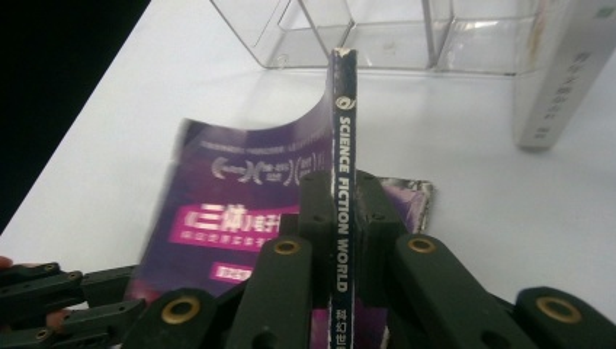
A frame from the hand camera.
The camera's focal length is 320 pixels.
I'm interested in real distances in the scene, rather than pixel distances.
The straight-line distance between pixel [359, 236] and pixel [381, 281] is 12 millimetres.
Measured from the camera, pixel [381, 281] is 79 millimetres away.
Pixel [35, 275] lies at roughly 200 millimetres from the camera.
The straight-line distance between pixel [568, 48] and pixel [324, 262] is 115 millimetres.
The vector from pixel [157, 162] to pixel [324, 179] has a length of 265 millimetres.
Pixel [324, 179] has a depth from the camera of 103 millimetres.
